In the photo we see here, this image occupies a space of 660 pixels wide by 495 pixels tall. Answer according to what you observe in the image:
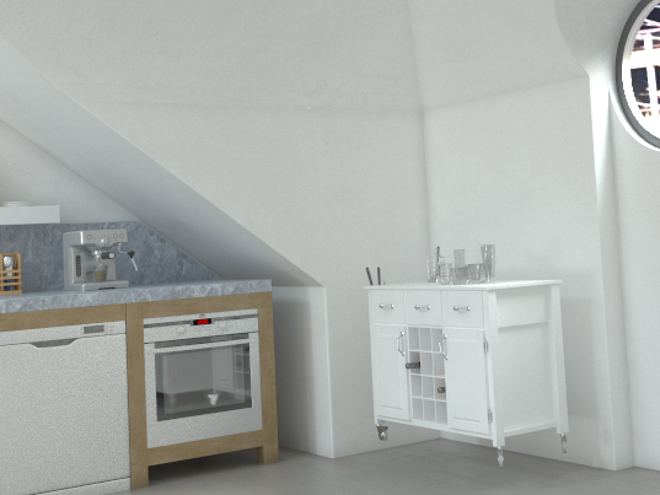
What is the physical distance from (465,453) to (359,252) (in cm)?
122

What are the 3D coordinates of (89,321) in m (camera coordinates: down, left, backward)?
(0.35, 1.15, -5.44)

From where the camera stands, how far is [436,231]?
6239mm

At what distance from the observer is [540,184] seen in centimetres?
546

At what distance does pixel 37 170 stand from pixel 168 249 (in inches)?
35.1

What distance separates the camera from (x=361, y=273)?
605 cm

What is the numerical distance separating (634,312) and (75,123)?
2.91 metres

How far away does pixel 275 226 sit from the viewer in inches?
228

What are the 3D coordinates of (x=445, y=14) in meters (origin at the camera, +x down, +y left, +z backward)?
(-1.17, -0.58, -5.37)

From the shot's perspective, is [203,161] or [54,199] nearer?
[203,161]

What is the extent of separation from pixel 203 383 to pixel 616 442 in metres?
2.09

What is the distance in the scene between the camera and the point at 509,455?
18.6 ft

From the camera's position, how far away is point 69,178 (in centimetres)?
637

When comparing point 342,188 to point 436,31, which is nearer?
point 436,31

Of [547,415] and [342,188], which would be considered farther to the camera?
[342,188]

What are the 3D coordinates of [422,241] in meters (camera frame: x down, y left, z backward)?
(-0.04, -0.53, -6.27)

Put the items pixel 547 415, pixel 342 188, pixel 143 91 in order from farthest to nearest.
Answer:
pixel 342 188
pixel 143 91
pixel 547 415

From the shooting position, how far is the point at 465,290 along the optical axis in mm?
4989

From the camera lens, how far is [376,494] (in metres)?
5.02

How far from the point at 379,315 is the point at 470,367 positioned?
78cm

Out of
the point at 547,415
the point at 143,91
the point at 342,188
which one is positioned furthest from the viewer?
the point at 342,188

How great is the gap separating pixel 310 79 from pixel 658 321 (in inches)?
85.6

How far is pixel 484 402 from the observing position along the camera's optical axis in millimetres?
4884
